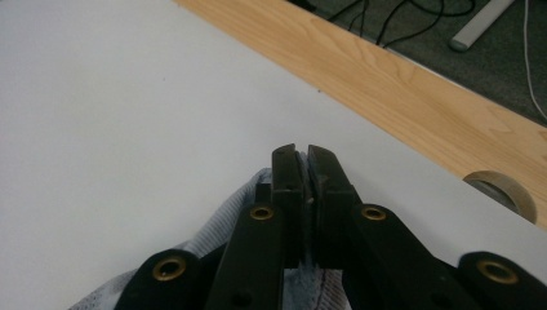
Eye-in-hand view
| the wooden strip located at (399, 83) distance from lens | 26.3 cm |
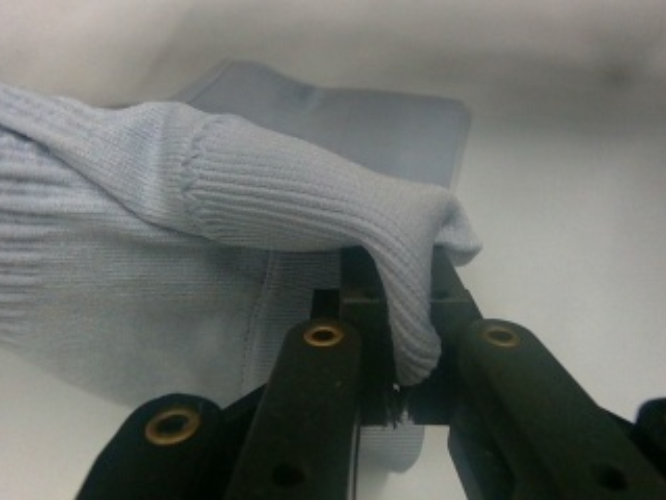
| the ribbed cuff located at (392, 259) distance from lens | 8.6 cm |
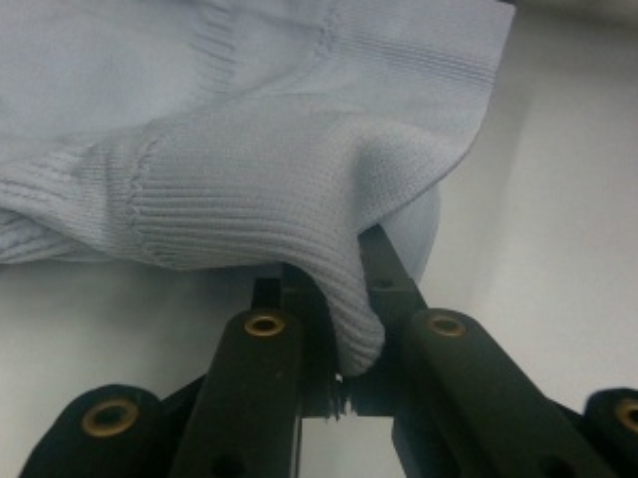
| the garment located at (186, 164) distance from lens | 9.3 cm |
